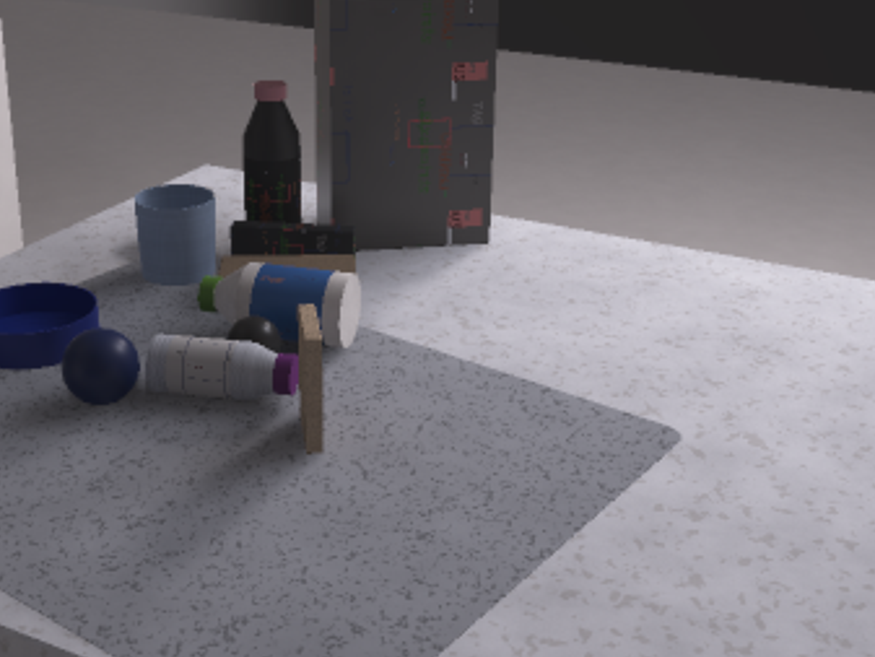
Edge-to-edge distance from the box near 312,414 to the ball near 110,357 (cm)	12
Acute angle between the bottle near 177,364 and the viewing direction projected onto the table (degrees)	82
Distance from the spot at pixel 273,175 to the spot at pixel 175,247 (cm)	12
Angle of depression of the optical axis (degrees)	24
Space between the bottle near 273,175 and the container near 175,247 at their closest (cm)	4
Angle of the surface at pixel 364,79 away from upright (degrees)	0
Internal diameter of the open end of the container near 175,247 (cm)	7
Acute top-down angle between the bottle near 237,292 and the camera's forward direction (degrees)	77
